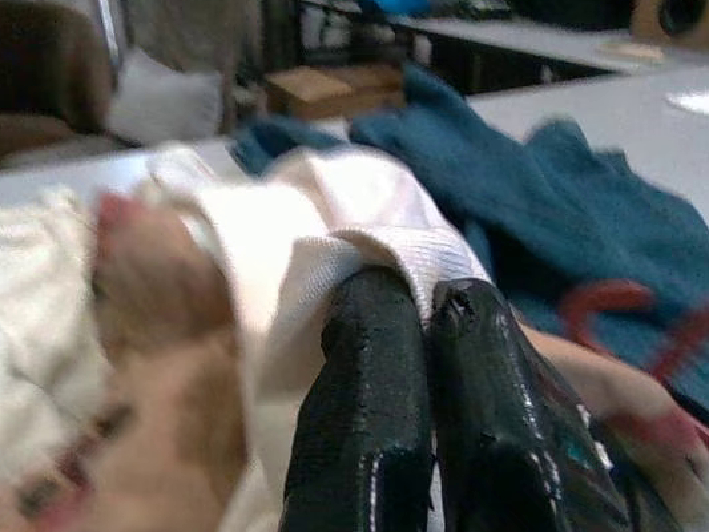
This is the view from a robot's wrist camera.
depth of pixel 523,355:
2.8 inches.
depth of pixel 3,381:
9.6 inches.
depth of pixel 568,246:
10.9 inches.
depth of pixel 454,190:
13.0 inches.
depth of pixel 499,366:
2.6 inches.
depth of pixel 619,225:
14.8 inches.
